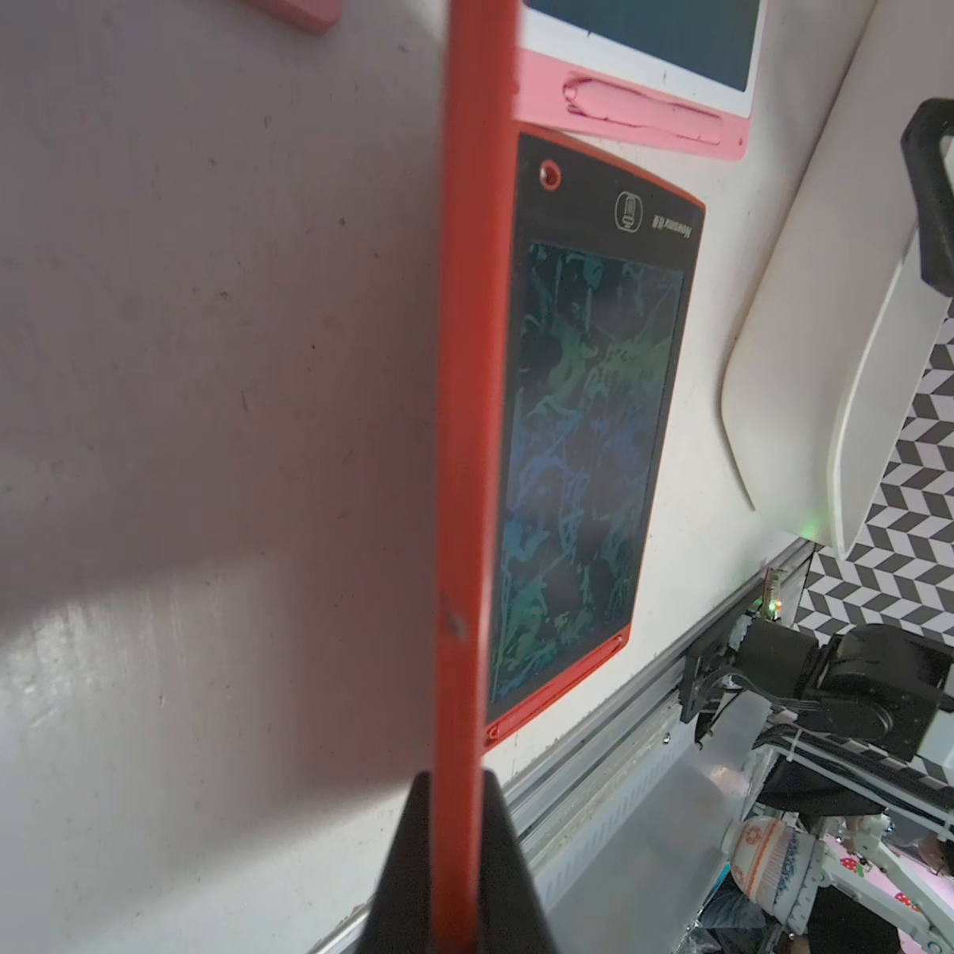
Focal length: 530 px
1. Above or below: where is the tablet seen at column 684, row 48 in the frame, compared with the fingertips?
above
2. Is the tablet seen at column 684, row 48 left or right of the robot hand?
right
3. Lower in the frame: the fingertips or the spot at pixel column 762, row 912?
the spot at pixel column 762, row 912
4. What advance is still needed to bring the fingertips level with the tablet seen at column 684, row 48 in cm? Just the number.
17.3
